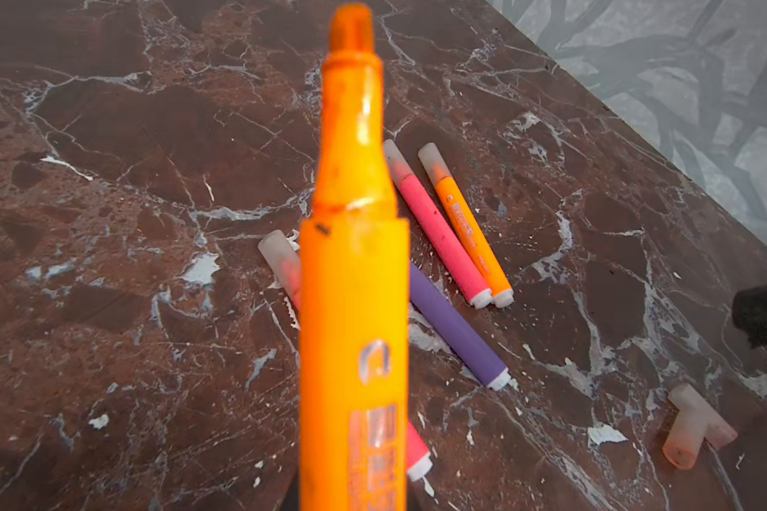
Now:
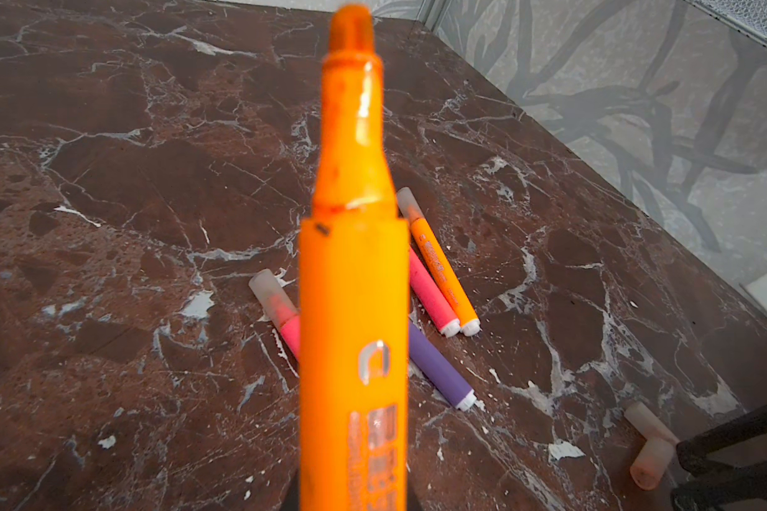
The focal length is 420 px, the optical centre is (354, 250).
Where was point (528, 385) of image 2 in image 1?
[565, 363]
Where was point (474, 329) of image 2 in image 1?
[506, 300]
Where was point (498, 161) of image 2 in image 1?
[530, 118]
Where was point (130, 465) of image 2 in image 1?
[125, 448]
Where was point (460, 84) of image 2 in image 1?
[488, 33]
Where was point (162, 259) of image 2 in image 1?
[162, 217]
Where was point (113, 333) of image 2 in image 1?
[106, 299]
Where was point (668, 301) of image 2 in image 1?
[713, 273]
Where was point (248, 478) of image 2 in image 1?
[258, 464]
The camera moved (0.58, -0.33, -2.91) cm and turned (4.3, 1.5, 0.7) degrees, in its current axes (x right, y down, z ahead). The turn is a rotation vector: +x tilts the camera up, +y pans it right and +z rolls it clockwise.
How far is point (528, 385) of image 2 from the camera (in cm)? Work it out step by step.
Match in image 1: (565, 363)
Lens distortion: small, but non-square pixels can throw off triangulation
Depth ~ 29.1 cm
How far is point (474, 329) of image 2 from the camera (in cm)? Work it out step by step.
Match in image 1: (506, 300)
Lens distortion: small
Without the rotation = (506, 300) rotated by (-4.3, -1.5, -0.7) degrees = (496, 330)
Shift in x = 496 - 474 = 22 px
Pixels from centre = 496 - 354 = 142 px
Depth = (focal length * move right - pixels from centre * move ahead) / shift = (420 * 0.58 - 142 * (-2.91)) / 22 = (243.6 - (-413.22)) / 22 = 656.82 / 22 = 29.9 cm
